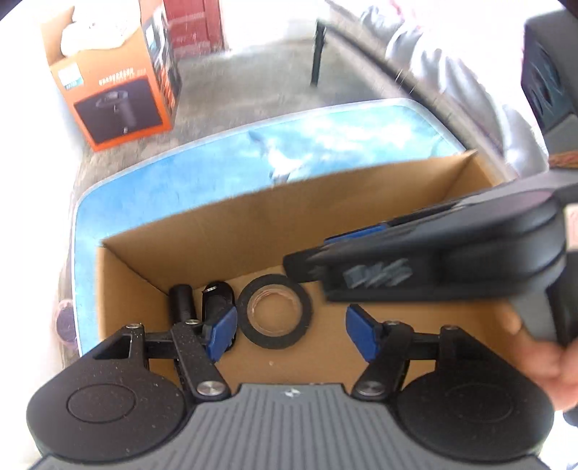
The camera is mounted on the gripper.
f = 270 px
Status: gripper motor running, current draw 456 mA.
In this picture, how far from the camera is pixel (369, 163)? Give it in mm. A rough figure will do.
329
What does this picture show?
A gripper is over an open cardboard box with a few black items inside, while a hand on the right holds a dark cylindrical object.
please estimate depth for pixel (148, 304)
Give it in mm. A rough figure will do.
187
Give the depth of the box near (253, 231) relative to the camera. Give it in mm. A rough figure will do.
202
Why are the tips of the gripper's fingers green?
They aren't green; they're blue.
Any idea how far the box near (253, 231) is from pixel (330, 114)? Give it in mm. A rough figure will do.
274
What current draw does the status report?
456 mA.
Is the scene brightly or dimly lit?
Brightly lit.
